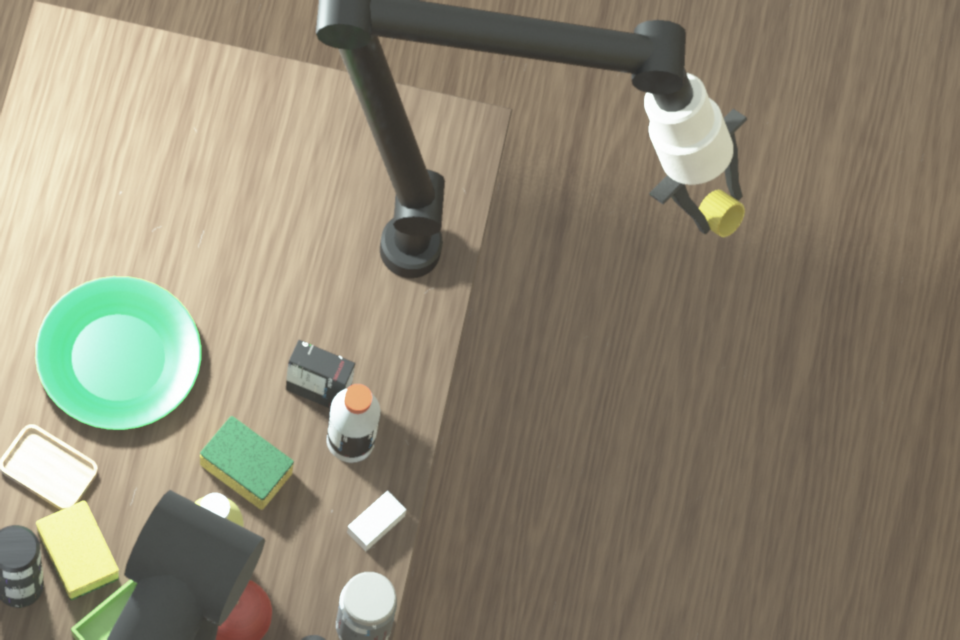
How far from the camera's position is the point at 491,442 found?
4.402 m

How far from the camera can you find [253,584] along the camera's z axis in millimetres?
3417

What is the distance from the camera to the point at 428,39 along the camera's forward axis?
3.140 meters

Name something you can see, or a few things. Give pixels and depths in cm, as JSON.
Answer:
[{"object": "jar", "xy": [366, 608], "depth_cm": 336.5}, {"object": "box", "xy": [376, 521], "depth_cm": 349.5}]

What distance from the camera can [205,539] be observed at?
2.827m

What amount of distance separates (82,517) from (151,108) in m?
0.518

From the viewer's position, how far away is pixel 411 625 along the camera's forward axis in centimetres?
429.0

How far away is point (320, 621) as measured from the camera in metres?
3.469

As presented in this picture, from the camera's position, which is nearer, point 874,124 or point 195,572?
point 195,572

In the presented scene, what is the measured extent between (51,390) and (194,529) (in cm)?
73.3

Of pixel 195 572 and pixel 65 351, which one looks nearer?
pixel 195 572

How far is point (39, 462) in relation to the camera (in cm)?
350.4

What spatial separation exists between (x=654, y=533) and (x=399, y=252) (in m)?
0.915

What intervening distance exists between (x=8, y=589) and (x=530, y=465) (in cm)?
116.9

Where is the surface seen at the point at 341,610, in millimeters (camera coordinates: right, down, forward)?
(-148, 311, 3382)

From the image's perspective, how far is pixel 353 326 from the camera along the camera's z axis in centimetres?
360.5

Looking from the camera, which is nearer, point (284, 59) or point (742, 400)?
point (284, 59)

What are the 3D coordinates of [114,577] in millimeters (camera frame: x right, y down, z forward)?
(-399, 281, 3450)
